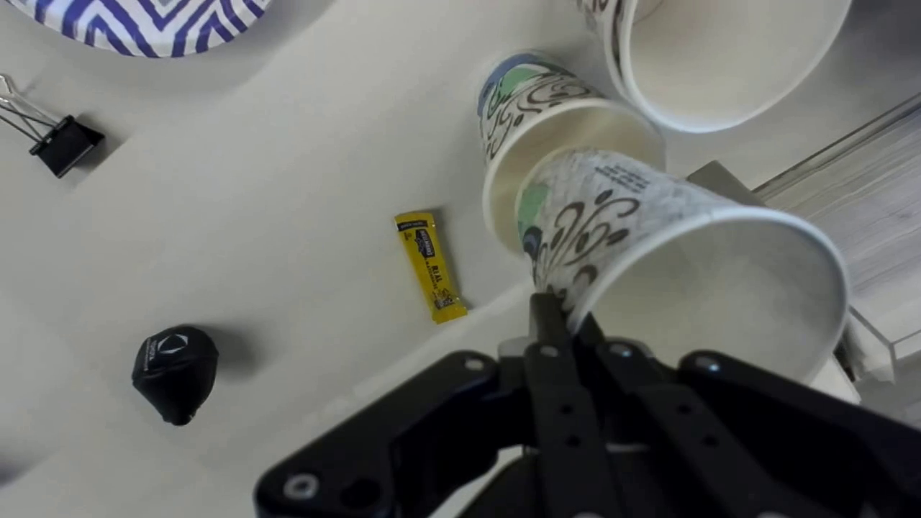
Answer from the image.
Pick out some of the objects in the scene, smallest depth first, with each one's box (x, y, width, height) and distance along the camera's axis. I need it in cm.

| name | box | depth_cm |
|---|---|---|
| black binder clip | [0, 74, 104, 104] | 29.4 |
| black cone-shaped object | [132, 325, 86, 101] | 36.7 |
| yellow condiment packet | [395, 212, 72, 112] | 37.8 |

